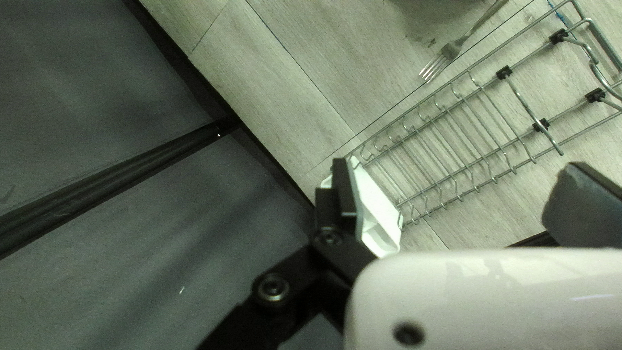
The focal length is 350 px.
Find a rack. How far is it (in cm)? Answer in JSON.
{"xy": [441, 152], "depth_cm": 55.2}
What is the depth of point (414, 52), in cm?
50.9
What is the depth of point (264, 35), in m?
0.579
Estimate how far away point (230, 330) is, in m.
0.088
